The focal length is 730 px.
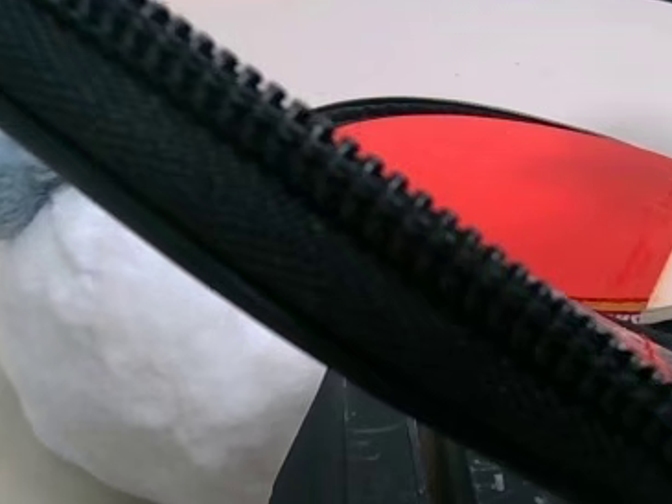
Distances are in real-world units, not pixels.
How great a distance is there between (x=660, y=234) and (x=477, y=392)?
20.9cm

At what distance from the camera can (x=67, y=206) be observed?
4.64 inches

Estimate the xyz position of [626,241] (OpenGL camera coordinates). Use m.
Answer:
(0.093, 0.003, -0.232)

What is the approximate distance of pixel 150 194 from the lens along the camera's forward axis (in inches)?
2.05

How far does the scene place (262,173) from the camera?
5.2cm

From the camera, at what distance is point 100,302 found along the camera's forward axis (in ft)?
0.365

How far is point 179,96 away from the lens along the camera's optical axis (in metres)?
0.051

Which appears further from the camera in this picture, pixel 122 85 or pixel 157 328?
pixel 157 328

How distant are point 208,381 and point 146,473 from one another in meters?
0.025

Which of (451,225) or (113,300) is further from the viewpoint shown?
(113,300)

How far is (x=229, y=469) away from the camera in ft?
0.388

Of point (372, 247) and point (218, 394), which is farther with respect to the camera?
point (218, 394)

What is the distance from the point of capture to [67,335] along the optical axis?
0.371 feet

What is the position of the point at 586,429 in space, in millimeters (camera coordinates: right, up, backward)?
(18, -13, -53)

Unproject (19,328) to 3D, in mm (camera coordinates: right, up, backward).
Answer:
(-53, -13, -120)

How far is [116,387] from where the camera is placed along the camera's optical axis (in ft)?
0.368

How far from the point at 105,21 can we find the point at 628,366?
0.147ft

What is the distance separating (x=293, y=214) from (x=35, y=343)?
0.271ft

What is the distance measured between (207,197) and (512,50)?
46.7 centimetres

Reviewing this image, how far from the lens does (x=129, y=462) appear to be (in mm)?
122
